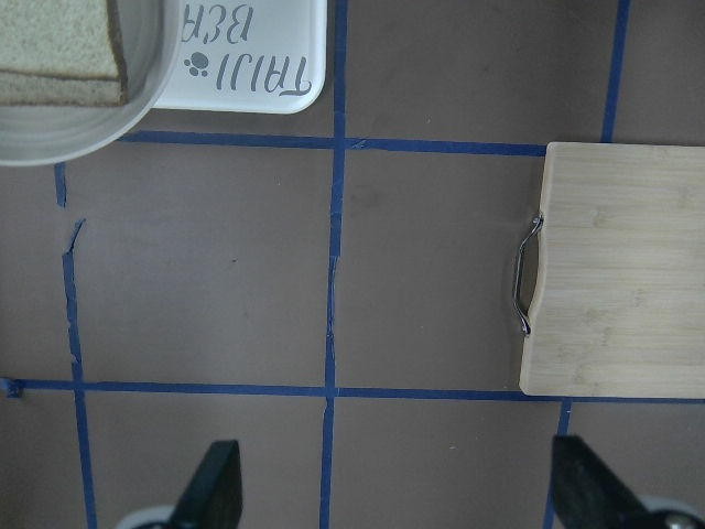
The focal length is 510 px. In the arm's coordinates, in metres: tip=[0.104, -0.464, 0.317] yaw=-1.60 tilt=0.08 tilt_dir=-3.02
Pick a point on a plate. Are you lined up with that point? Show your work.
Plate: pixel (38, 135)
Spot straight below the gripper: (364, 267)
Gap right in the picture ~ -0.212 m
Gap up in the picture ~ 0.114 m
Picture right, in the arm's axes = (cos(yaw), sin(yaw)) = (cos(-1.60), sin(-1.60)) = (-0.029, -1.000)
Picture up, in the arm's axes = (-sin(yaw), cos(yaw)) = (1.000, -0.029)
Move = gap right * picture right + gap up * picture up = -0.212 * (-0.029, -1.000) + 0.114 * (1.000, -0.029) = (0.120, 0.209) m
Target = tip + move = (0.104, -0.464) + (0.120, 0.209) = (0.224, -0.255) m
Distance to move = sqrt(0.120**2 + 0.209**2) = 0.241 m
Lined up (within 0.02 m)? 0.241 >= 0.02, so no
